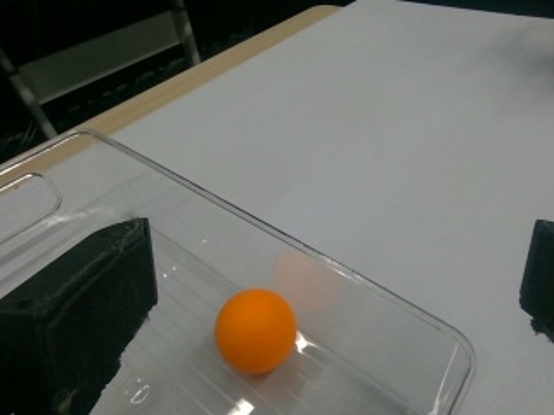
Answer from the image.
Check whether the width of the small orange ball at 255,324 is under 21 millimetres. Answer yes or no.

no

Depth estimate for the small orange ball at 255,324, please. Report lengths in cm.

roughly 17.3 centimetres

